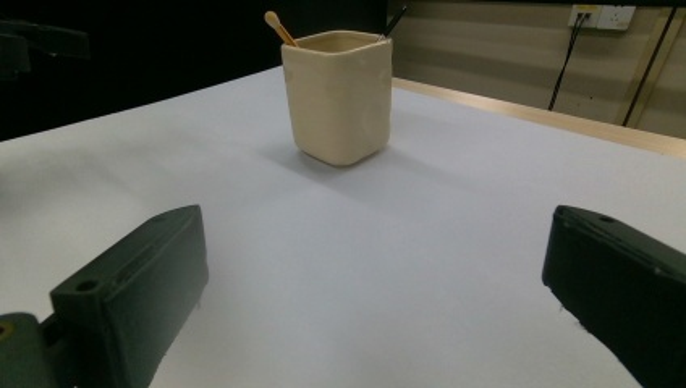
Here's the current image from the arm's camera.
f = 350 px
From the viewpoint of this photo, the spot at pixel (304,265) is 24.1 cm away.
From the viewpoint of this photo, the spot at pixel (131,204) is 31.5 cm away.
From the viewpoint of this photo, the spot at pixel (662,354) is 6.2 cm away.
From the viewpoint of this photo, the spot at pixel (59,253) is 26.6 cm away.
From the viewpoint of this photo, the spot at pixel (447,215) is 27.6 cm away.
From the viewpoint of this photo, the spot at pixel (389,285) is 22.3 cm away.
